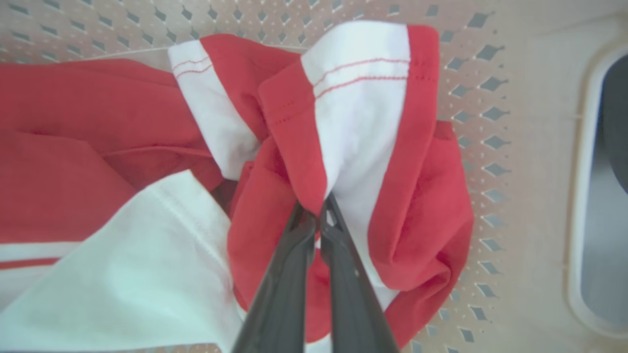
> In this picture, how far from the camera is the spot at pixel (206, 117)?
Looks like 11.6 centimetres.
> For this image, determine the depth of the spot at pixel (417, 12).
It's 11.0 centimetres away.
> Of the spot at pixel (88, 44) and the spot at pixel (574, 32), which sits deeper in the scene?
The spot at pixel (88, 44) is the farther one.
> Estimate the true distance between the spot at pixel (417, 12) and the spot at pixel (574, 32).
Close to 6.1 centimetres.
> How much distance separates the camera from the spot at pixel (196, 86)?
Approximately 11.6 centimetres.
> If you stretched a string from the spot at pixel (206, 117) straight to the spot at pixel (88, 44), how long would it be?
The distance is about 8.6 centimetres.
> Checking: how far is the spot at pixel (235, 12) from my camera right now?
I'd estimate 13.2 centimetres.
